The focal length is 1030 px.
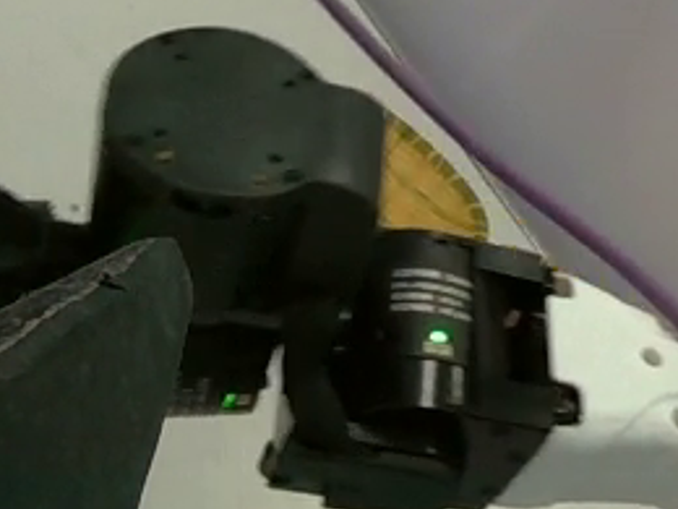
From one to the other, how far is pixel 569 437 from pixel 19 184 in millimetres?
456

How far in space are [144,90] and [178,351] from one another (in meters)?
0.106

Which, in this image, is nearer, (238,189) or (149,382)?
(149,382)

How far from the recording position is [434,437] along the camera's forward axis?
0.298 m

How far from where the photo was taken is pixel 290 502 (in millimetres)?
648

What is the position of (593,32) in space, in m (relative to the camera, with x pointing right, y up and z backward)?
(0.226, 0.198, -0.882)

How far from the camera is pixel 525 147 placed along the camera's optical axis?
96.2 centimetres

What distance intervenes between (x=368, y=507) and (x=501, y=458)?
4.2 cm

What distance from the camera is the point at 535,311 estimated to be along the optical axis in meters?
0.321

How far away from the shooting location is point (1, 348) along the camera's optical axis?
4.20 inches

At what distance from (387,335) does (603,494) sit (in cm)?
9.7

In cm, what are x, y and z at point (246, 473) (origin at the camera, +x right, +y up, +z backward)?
(-5.3, -12.9, -64.3)

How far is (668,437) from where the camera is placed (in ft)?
1.032

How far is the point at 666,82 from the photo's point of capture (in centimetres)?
85.1

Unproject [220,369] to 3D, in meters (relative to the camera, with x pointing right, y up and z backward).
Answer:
(-0.032, -0.031, -0.299)

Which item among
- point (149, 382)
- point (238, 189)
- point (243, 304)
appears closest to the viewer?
point (149, 382)

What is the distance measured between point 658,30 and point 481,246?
1.936 ft

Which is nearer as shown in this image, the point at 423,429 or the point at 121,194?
the point at 121,194

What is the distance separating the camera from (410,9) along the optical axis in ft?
3.299

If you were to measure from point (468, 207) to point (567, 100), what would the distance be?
0.161 meters

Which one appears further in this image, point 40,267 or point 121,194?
point 40,267

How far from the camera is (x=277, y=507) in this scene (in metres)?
0.642

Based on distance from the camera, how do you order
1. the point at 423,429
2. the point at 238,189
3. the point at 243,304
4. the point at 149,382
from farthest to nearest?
the point at 423,429 → the point at 243,304 → the point at 238,189 → the point at 149,382
